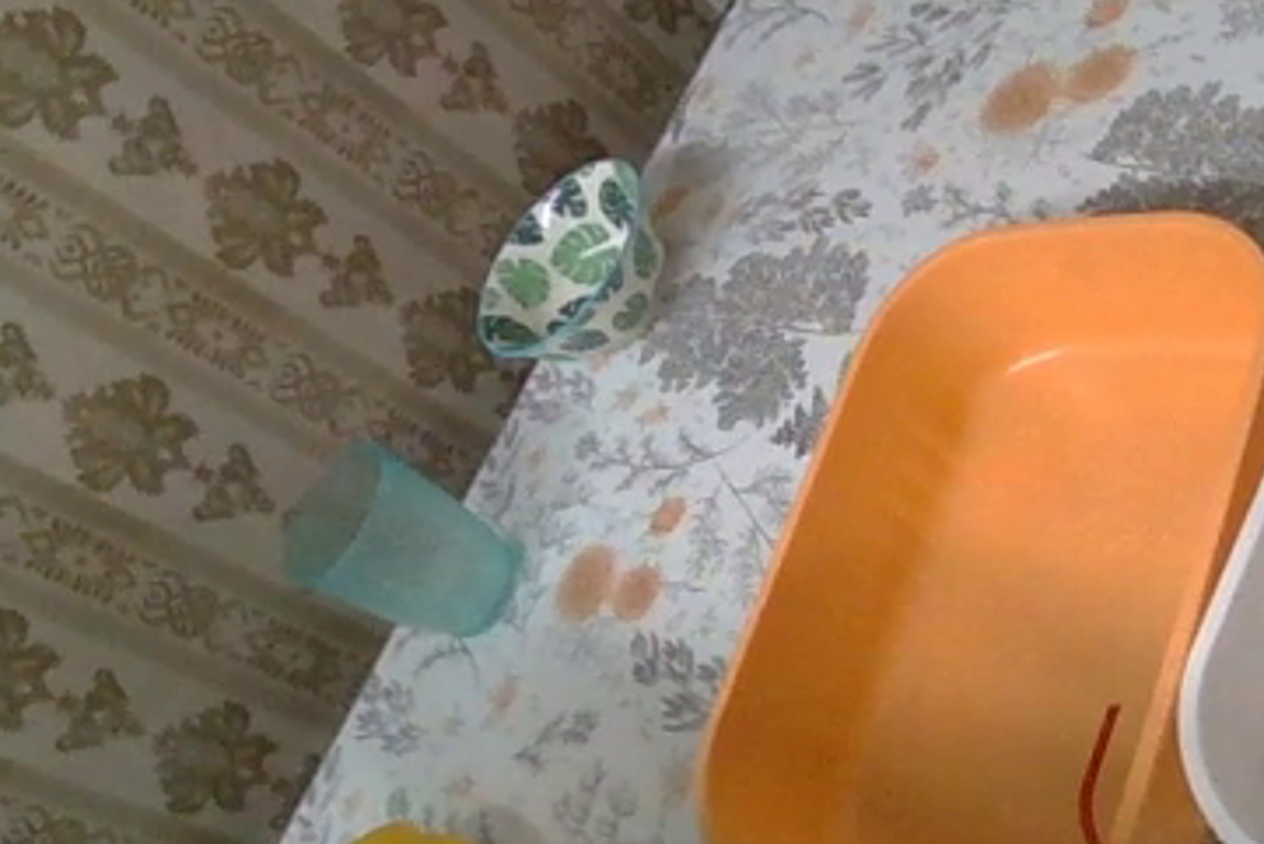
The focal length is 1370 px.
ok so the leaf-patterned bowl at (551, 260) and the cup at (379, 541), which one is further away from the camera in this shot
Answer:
the leaf-patterned bowl
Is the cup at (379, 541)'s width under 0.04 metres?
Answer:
no
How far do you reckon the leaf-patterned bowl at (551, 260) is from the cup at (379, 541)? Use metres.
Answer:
approximately 0.21 metres
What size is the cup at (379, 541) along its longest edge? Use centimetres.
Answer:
approximately 11 centimetres
